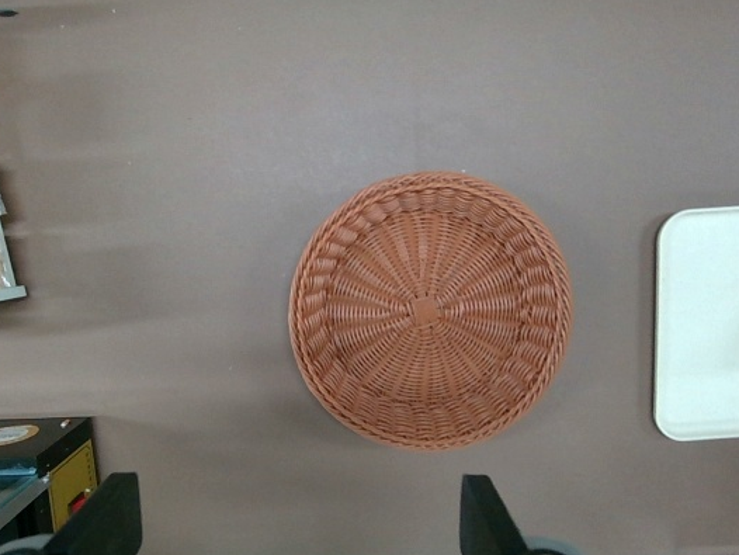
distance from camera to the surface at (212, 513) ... 635 mm
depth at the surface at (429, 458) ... 637 mm
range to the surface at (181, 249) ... 606 mm
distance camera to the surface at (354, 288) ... 604 mm
